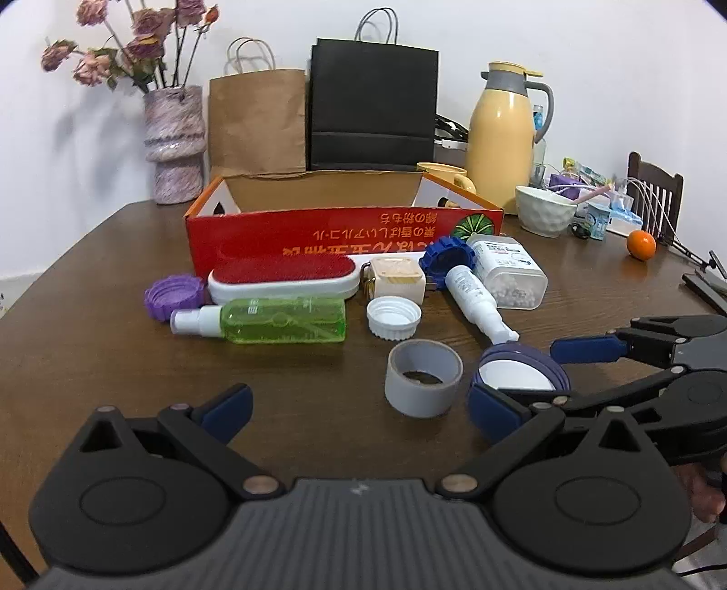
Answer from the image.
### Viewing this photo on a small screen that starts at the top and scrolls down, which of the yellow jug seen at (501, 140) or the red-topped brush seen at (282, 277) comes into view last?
the red-topped brush

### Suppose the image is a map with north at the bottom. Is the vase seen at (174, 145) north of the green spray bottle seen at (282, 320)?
no

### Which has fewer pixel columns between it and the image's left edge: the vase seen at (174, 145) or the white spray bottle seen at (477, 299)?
the vase

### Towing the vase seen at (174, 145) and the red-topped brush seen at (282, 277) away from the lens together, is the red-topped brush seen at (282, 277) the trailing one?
yes

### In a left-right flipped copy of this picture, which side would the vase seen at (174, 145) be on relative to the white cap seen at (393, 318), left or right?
right

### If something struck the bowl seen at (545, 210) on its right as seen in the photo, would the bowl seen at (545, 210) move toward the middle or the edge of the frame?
the middle

